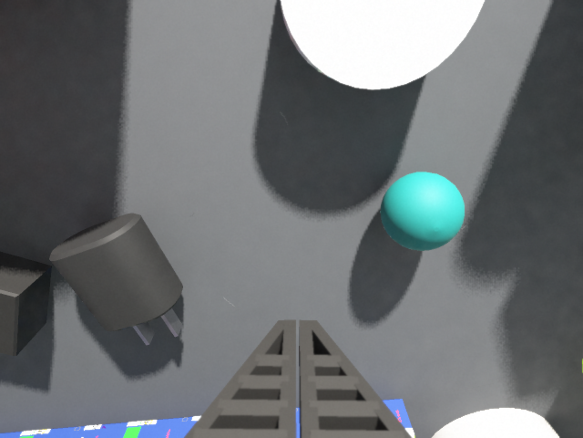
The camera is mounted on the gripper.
The depth of pixel x=46, y=205 is 0.124 m.
The depth of the plug at x=121, y=276 is 0.111 m.
The depth of the ball at x=422, y=211 is 0.100 m.
The depth of pixel x=504, y=291 is 0.144 m.
The depth of pixel x=48, y=358 is 0.157 m.
The depth of pixel x=316, y=191 is 0.123 m.
The distance of pixel x=401, y=349 from pixel x=504, y=291 is about 0.051 m.
The distance from the camera to pixel x=253, y=174 is 0.120 m.
